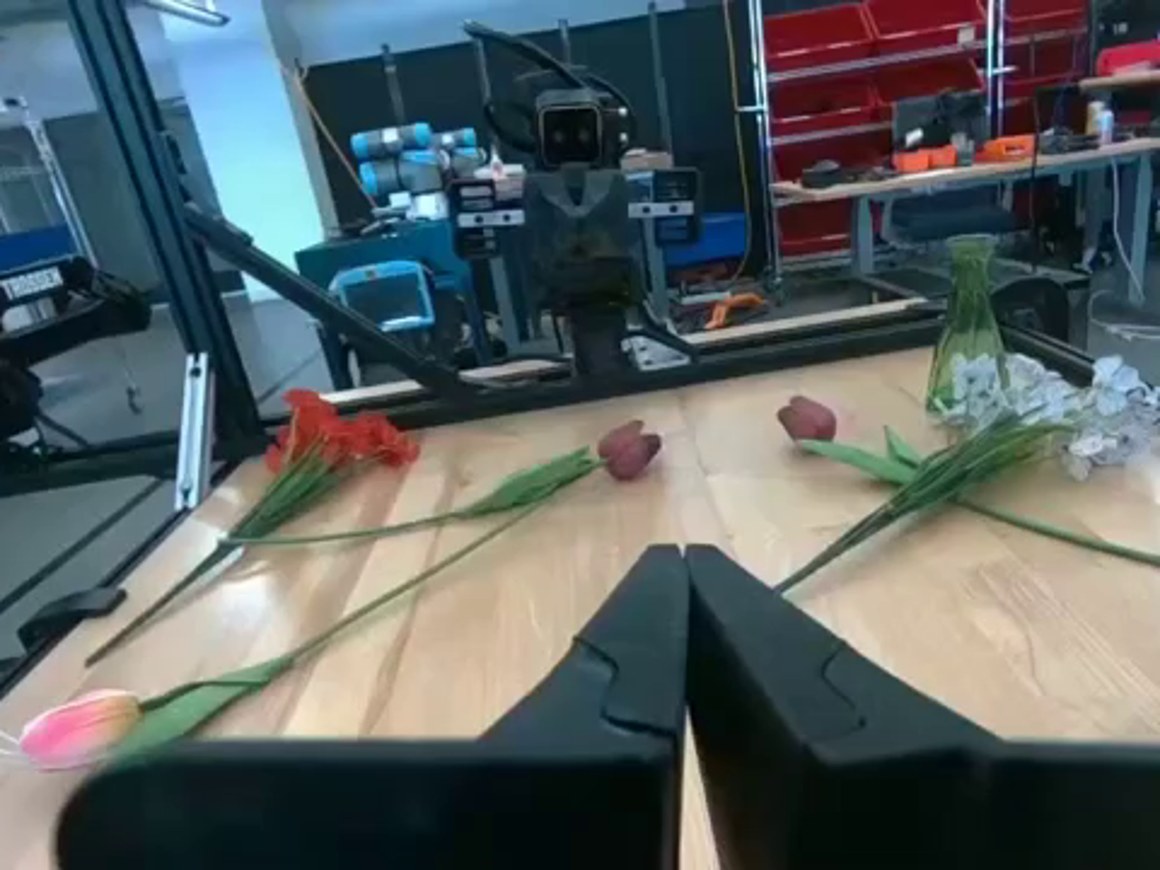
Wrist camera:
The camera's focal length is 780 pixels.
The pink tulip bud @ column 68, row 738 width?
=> 29 millimeters
